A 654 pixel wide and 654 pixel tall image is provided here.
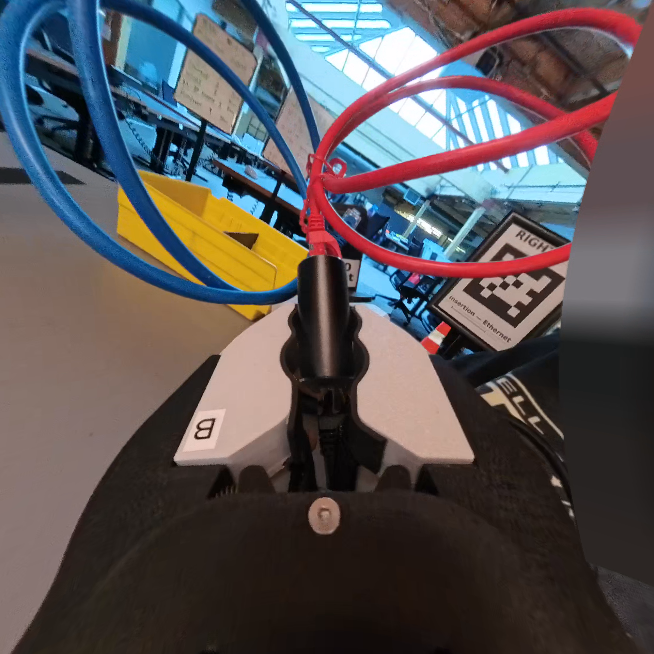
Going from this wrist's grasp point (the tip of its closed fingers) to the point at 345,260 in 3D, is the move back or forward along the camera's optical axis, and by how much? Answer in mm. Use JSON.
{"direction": "forward", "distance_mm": 134}

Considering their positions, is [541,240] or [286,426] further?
[541,240]

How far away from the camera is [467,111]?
456.2 cm

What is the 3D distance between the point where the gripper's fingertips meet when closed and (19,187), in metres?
0.568

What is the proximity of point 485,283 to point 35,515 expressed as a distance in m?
0.802

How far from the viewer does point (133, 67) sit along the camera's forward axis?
385.3cm

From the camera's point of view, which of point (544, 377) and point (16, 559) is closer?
point (16, 559)

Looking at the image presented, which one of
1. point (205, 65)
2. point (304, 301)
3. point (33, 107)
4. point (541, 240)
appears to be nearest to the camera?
point (304, 301)

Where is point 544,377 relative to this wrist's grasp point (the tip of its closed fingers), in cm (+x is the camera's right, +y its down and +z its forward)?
(23.0, 6.3, 14.6)

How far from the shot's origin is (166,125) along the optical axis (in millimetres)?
2901

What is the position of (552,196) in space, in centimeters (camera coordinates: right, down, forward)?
(382.6, -221.5, 465.2)

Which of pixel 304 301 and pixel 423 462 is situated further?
pixel 304 301

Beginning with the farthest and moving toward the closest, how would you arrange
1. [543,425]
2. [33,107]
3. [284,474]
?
[33,107]
[543,425]
[284,474]

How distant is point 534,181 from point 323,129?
548.7 centimetres

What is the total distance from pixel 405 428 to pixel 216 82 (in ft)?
5.289

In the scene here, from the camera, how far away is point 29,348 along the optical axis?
0.735 feet

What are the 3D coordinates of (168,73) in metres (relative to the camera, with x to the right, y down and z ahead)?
(-2.402, -3.839, 4.148)

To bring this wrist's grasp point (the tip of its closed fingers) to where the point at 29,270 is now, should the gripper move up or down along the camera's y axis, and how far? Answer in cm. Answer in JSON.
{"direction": "up", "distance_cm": 5.0}

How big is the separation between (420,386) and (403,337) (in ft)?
0.081

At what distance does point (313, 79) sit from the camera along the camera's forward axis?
4.944 m

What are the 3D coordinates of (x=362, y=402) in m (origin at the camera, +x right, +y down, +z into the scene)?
(0.010, 0.021, 0.076)

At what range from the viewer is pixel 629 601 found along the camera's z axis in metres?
0.162

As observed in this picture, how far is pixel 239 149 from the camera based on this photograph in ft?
15.589

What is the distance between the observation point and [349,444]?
0.264 ft

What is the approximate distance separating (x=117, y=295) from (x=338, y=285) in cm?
33.2

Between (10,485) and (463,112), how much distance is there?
6.396 m

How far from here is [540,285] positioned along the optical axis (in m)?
0.639
